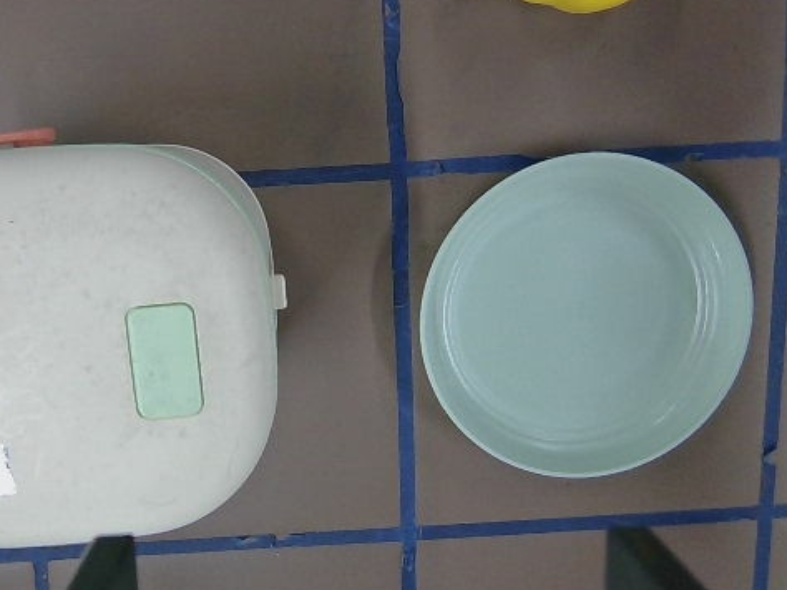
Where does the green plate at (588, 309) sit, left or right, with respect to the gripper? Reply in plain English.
The side of the gripper that the green plate at (588, 309) is on is the right.

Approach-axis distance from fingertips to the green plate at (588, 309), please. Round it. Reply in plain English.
Ignoring sideways offset, the green plate at (588, 309) is ahead of the fingertips along the approach axis by 32 cm.

